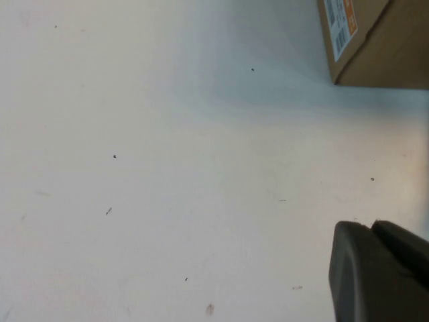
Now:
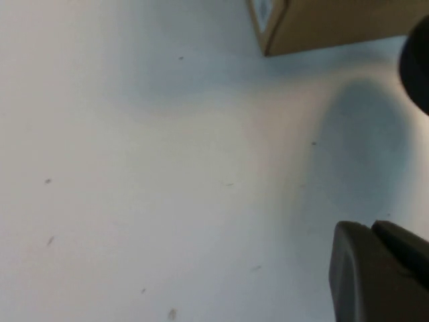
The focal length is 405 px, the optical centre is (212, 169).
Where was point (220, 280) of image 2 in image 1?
[259, 288]
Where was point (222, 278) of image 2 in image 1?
[260, 285]
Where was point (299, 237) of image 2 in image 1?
hidden
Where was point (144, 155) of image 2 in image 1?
[205, 155]
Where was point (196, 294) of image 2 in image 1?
[234, 296]
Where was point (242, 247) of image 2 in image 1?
[285, 260]
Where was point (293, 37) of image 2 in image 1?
[366, 71]
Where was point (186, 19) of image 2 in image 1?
[264, 37]
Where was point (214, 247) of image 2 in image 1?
[257, 255]
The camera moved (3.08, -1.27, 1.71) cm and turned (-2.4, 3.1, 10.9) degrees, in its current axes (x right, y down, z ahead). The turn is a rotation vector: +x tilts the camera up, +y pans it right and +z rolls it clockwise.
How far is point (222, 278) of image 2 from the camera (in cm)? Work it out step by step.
Same point in image 1: (260, 285)
Lens distortion: small
Corrected for the turn = (260, 285) rotated by (2.4, -3.1, -10.9) degrees = (257, 257)
Parallax in x = 257 - 222 = 35 px
Pixels from centre = 257 - 212 = 45 px
Depth = (focal length * move right - pixels from centre * move ahead) / parallax = (405 * 3.08 - 45 * 1.71) / 35 = (1247.4 - 76.95) / 35 = 1170.45 / 35 = 33.4 cm
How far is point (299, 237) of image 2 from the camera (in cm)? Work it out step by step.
Same point in image 1: hidden, so can't triangulate
Estimated depth ≈ 35.5 cm
